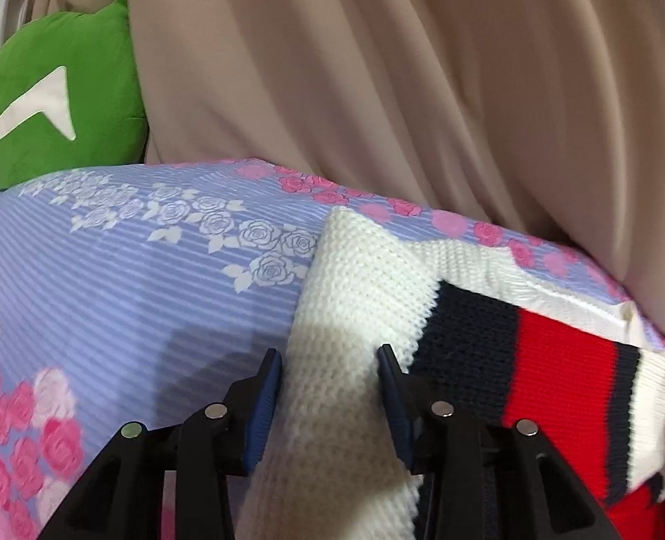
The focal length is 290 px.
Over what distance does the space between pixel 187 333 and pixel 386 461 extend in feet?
0.325

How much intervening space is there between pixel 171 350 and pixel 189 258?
5.2cm

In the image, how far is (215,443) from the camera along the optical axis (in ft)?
0.203

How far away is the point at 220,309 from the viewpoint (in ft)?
0.425

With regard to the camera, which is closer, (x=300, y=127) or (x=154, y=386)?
(x=154, y=386)

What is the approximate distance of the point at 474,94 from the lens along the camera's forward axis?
0.184m

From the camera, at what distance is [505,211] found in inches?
9.74

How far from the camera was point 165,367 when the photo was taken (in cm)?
10.8

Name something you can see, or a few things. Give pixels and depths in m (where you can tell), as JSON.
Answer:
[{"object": "small white knit sweater", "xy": [356, 293], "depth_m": 0.126}, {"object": "blue floral bedsheet", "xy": [113, 279], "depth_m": 0.127}, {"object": "green plush cushion", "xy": [55, 97]}]

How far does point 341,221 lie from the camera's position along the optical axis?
0.490ft

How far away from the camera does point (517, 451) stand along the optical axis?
0.055 meters

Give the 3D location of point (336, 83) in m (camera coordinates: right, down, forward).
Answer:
(0.004, -0.155, 0.210)

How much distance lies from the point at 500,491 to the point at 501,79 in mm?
244

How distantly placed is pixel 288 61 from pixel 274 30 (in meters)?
0.033

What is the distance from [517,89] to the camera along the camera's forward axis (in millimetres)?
159

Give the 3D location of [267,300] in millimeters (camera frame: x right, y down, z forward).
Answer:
(-31, 14, 137)

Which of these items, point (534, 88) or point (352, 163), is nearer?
point (534, 88)

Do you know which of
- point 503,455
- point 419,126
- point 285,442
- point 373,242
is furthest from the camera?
point 419,126
